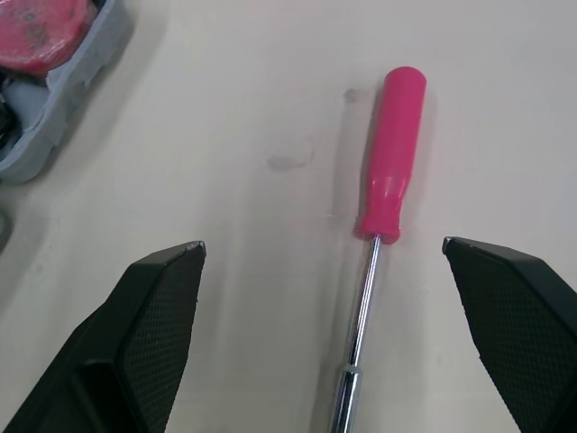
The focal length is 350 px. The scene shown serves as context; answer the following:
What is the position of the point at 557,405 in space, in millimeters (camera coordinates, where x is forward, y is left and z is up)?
(61, -46, -33)

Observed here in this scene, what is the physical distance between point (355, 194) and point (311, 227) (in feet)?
0.087

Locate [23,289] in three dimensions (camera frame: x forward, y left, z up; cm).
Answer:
(15.7, 12.0, -3.3)

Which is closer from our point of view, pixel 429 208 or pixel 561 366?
pixel 561 366

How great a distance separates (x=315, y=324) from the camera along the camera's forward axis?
0.503 ft

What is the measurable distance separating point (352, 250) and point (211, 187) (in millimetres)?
74

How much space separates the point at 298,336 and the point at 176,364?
0.269ft

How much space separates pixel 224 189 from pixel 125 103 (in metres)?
0.073

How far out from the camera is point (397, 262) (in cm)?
15.6

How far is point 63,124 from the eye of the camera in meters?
0.173

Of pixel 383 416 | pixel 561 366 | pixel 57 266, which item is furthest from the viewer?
pixel 57 266

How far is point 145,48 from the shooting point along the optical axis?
195 millimetres

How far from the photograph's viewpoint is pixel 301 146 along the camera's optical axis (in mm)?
178

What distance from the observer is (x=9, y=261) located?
161mm

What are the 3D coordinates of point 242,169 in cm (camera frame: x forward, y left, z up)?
(17.5, 2.4, 2.3)

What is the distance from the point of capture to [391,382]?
0.143 meters

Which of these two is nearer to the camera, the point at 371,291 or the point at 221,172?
the point at 371,291

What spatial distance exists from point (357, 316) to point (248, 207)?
0.230ft

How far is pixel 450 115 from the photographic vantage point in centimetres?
17.7

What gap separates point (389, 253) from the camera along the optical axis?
6.21 inches

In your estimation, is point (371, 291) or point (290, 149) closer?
point (371, 291)

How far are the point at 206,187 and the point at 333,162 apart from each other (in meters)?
0.063

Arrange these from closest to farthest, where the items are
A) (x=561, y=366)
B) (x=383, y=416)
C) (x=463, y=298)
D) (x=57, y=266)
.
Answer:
(x=561, y=366) < (x=463, y=298) < (x=383, y=416) < (x=57, y=266)
